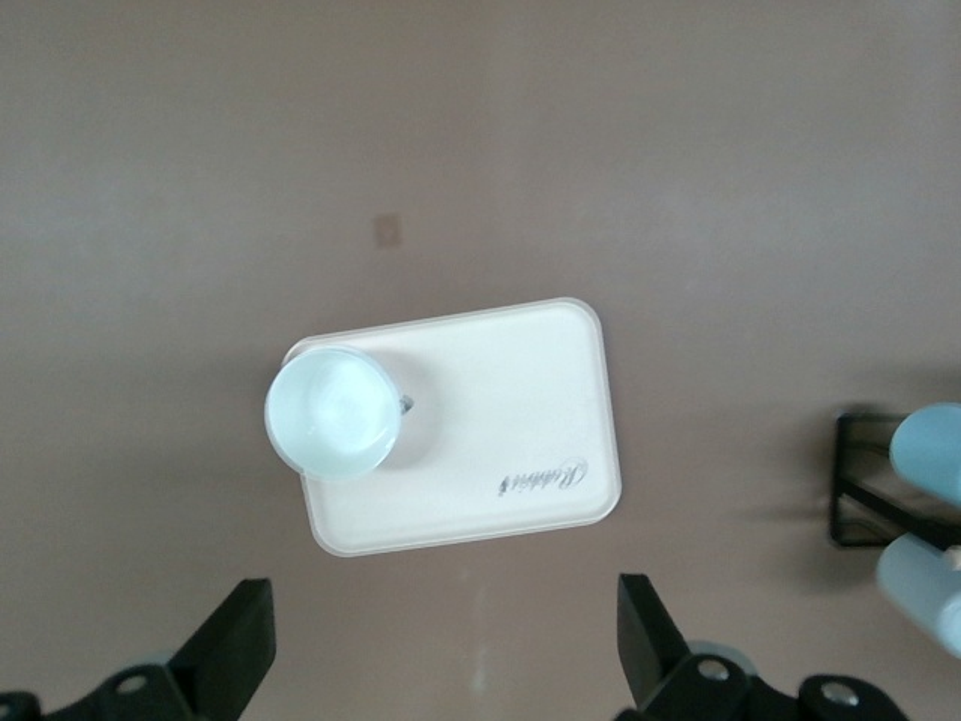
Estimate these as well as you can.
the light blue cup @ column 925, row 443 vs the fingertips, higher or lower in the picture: higher
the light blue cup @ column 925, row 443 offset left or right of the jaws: right by 34.6 cm
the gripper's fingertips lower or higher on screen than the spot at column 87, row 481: lower
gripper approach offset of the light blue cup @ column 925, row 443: 27.5 cm
